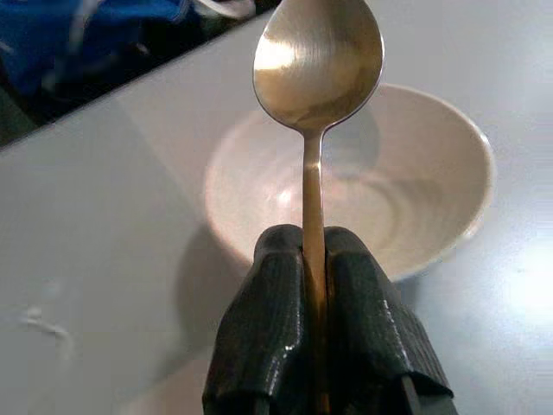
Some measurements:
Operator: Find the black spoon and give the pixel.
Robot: No black spoon visible
